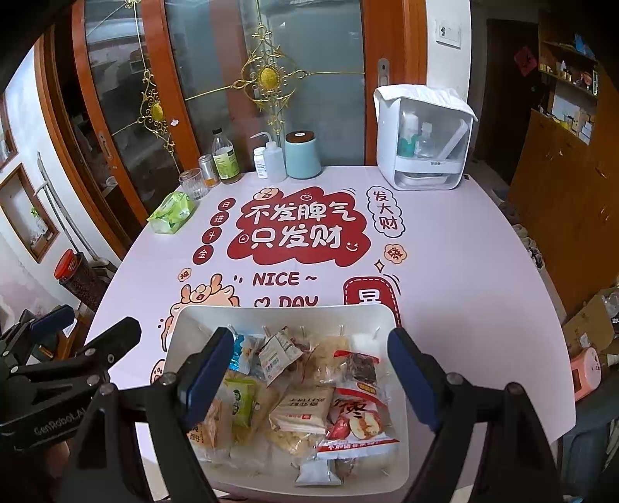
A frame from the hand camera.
Let me know the depth of the spot at 486,141.
223.1 centimeters
Next, the distance between the white tray located at 398,456 and the spot at 486,141.
363.9 centimeters
Depth of the spot at 212,349 from the viewer?
9.6 centimeters
